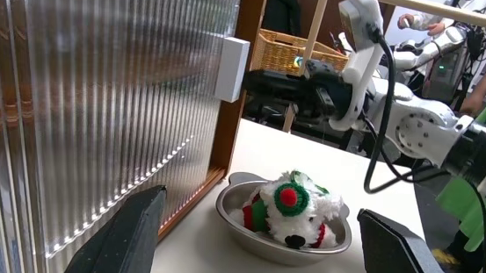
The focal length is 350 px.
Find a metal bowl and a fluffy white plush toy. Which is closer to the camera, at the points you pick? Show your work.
Metal bowl: at (243, 183), depth ≈ 40.7 cm
Fluffy white plush toy: at (290, 208), depth ≈ 32.9 cm
Comparison: 32.9 < 40.7
Closer: fluffy white plush toy
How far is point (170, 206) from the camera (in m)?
0.333
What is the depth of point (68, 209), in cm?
18.5
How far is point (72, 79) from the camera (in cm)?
15.8
